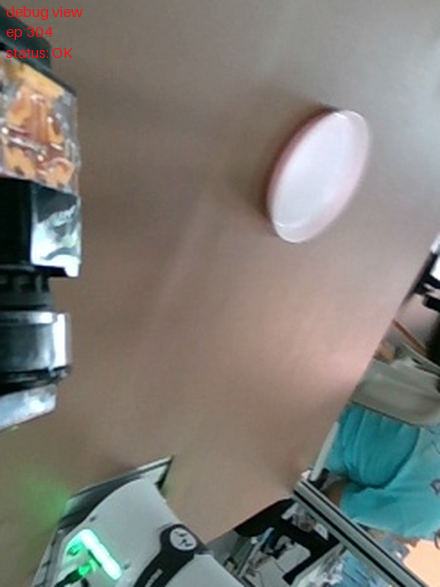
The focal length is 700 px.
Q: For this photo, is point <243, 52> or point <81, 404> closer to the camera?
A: Point <243, 52>.
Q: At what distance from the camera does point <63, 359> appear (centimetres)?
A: About 15.7 cm.
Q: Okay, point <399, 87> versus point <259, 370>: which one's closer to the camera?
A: Point <399, 87>.
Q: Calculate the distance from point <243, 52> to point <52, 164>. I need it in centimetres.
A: About 57.5 cm.
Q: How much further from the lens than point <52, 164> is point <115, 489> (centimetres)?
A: About 82.7 cm.
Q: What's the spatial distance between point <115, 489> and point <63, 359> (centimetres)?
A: About 86.8 cm.
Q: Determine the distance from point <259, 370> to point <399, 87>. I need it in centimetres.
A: About 48.0 cm.
